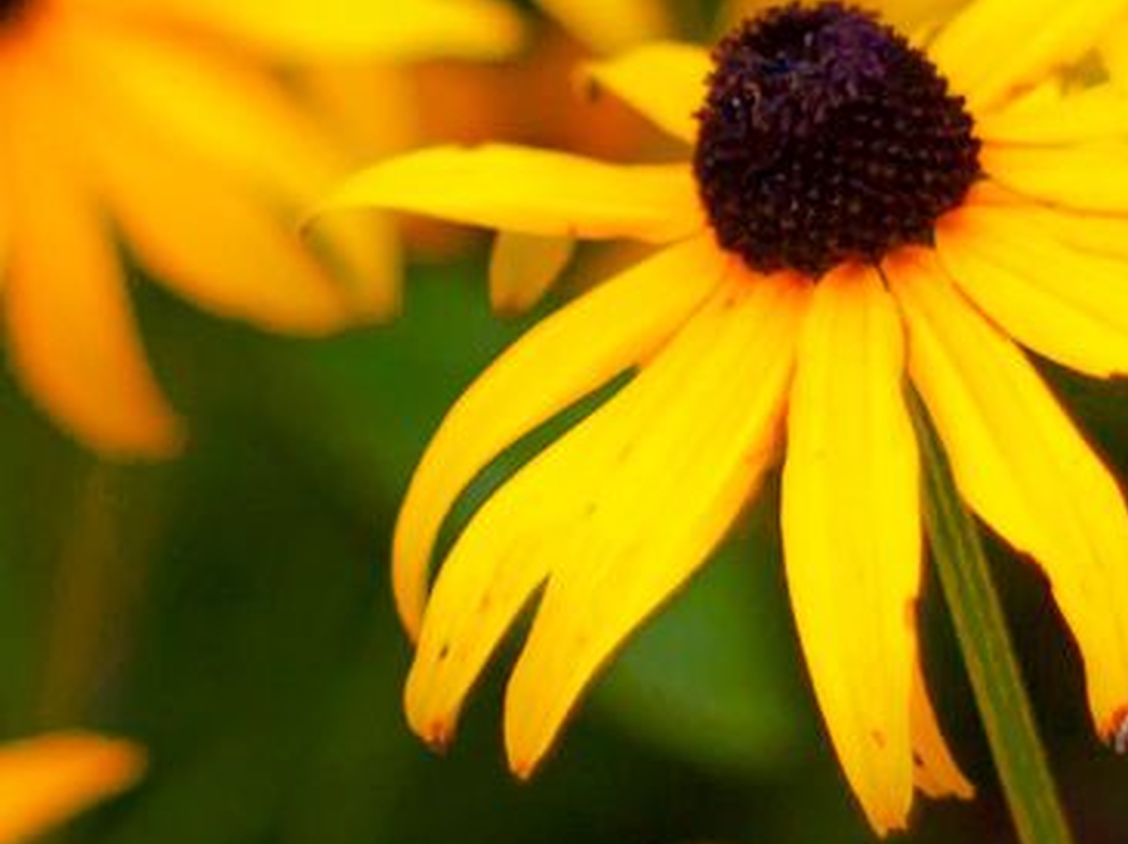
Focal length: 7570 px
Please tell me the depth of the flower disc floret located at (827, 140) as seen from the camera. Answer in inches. The flower disc floret located at (827, 140) sits about 17.9 inches away.
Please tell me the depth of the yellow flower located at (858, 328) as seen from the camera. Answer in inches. The yellow flower located at (858, 328) sits about 17.7 inches away.
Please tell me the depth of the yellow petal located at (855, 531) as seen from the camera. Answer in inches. The yellow petal located at (855, 531) sits about 17.0 inches away.
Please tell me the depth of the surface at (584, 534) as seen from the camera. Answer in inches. The surface at (584, 534) sits about 17.1 inches away.
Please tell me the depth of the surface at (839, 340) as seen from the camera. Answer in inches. The surface at (839, 340) sits about 17.7 inches away.
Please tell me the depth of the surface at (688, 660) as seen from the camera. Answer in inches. The surface at (688, 660) sits about 21.5 inches away.
